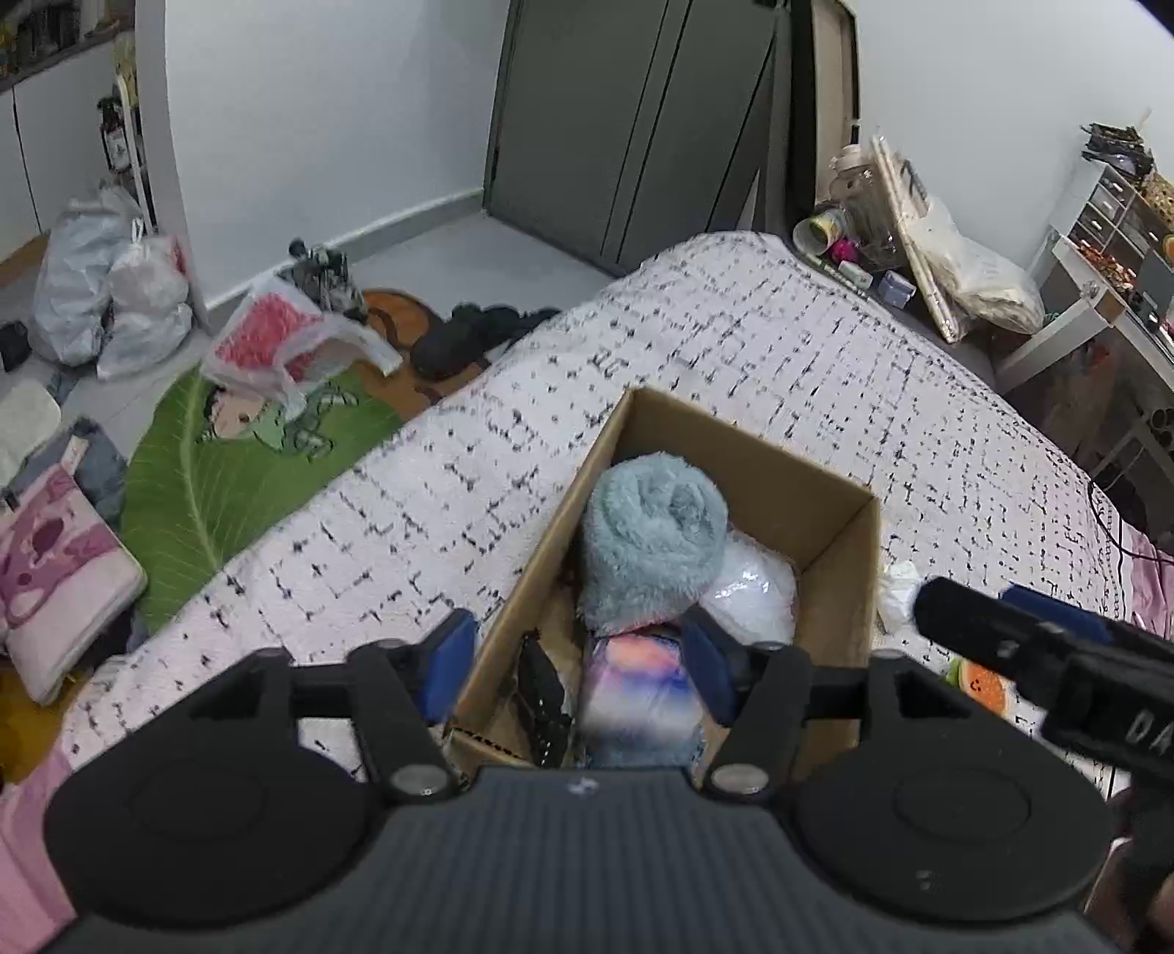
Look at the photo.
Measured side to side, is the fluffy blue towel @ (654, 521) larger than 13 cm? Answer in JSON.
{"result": false}

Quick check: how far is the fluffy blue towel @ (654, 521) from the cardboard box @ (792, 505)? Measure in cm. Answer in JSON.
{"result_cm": 9.2}

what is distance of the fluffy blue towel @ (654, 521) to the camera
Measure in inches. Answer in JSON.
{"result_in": 10.3}

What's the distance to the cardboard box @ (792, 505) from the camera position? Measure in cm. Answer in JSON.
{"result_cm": 29.6}

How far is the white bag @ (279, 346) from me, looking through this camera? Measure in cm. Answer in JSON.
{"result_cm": 87.3}

